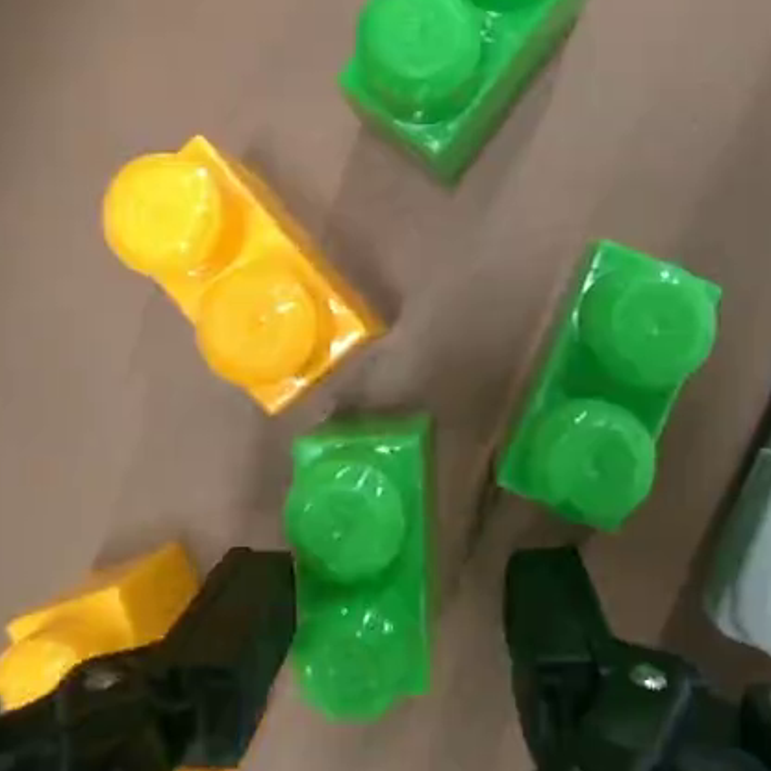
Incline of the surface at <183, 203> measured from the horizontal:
8°
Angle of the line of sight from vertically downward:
10°
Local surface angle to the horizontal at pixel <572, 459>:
8°
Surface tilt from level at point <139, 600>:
90°
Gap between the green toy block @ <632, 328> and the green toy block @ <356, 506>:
1.6 cm
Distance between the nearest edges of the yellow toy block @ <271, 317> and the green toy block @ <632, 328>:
3.8 cm
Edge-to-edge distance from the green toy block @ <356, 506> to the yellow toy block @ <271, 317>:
0.9 cm
